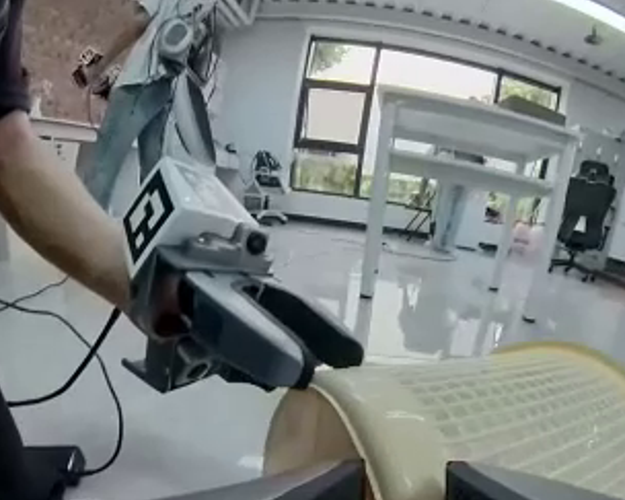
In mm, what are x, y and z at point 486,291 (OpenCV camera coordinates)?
(938, 202, 1501)

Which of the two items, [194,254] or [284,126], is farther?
[284,126]

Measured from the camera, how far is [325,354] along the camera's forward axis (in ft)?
0.79

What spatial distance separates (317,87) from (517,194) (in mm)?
3870

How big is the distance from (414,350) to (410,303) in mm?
437

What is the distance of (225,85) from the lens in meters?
4.38

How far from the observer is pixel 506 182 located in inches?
43.22

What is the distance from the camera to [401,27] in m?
3.64

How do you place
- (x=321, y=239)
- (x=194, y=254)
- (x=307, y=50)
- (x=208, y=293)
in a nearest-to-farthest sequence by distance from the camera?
1. (x=208, y=293)
2. (x=194, y=254)
3. (x=321, y=239)
4. (x=307, y=50)

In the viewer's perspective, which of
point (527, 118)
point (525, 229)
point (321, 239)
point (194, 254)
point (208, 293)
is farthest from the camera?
point (525, 229)

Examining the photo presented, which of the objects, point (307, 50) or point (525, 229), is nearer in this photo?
point (525, 229)

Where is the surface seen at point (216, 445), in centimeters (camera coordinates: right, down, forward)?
(-15.5, 27.3, 40.9)

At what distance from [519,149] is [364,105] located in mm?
3361

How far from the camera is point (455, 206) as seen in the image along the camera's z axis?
2.79 metres

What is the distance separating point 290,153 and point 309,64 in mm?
1311

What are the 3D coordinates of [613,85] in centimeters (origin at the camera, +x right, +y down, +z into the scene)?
(393.9, -266.3, 294.3)

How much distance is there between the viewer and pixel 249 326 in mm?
169

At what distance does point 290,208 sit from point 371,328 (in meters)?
3.70

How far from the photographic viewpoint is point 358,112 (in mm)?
4284

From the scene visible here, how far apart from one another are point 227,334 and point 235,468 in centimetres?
31.4

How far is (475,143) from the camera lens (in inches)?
53.11

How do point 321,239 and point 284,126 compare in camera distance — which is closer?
point 321,239

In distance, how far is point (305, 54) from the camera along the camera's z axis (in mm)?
4117
